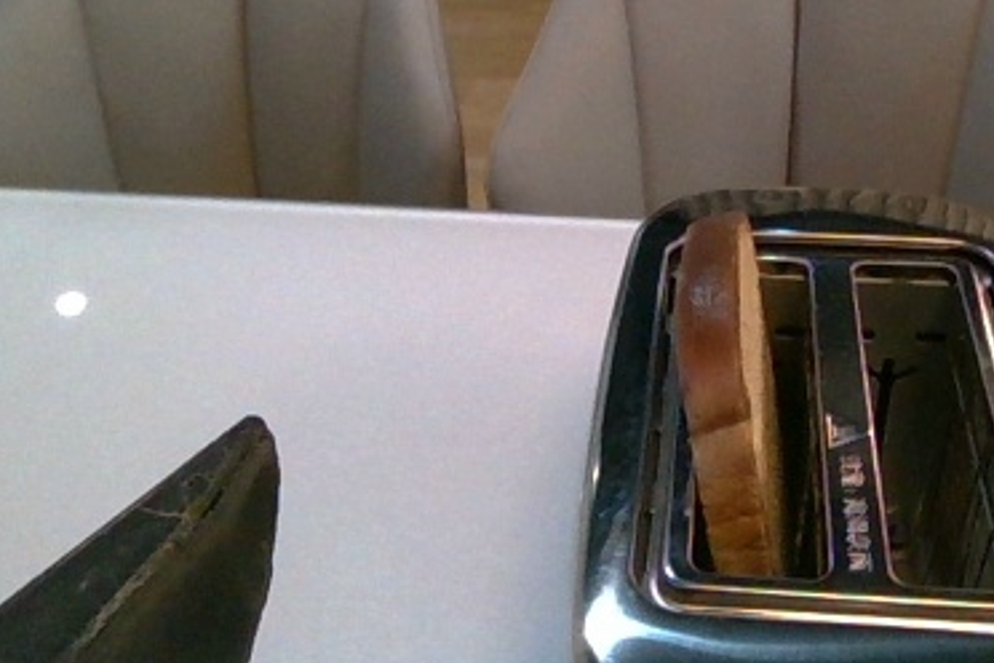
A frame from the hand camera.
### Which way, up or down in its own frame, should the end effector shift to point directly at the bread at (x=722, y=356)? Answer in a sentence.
It's down.

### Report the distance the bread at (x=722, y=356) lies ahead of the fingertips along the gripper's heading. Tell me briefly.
16.0 cm forward.

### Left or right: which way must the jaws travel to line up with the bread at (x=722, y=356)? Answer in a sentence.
For the bread at (x=722, y=356), it's right.

